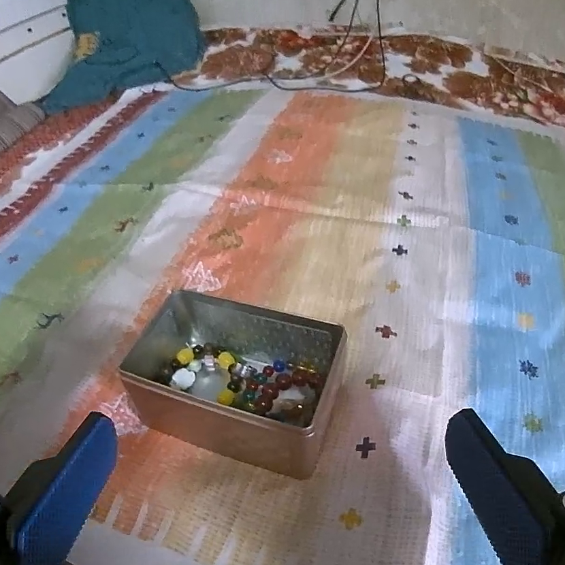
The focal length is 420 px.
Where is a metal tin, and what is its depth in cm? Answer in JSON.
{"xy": [188, 318], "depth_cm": 34.3}
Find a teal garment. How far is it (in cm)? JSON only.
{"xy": [143, 24], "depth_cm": 91.3}
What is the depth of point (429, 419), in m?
0.30
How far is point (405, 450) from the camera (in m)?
0.28
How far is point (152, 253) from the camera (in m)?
0.45
